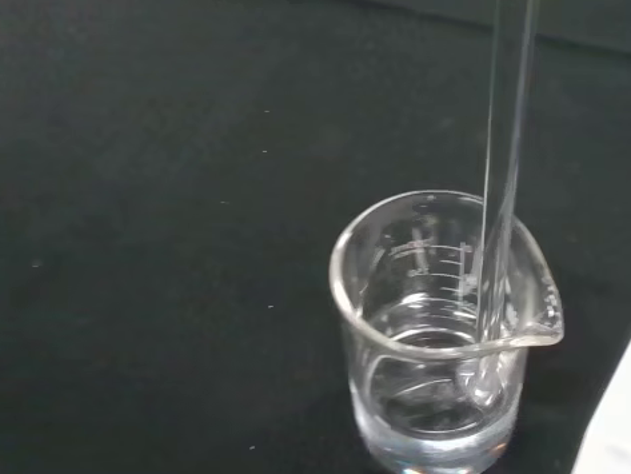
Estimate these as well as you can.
Query: Now find how far the spot at (267, 433) is from the spot at (230, 329). I need it in centimetres.
Result: ~5.5 cm
Query: Please compare the spot at (234, 305) and the spot at (42, 188) and say which is nearer to the camera.
Result: the spot at (234, 305)
Query: Which is further off, the spot at (95, 366) or the spot at (58, 67)?
Result: the spot at (58, 67)
Query: How far is the spot at (267, 433) from me, looking through this camera? I need it in centimetres.
Result: ~33.4 cm
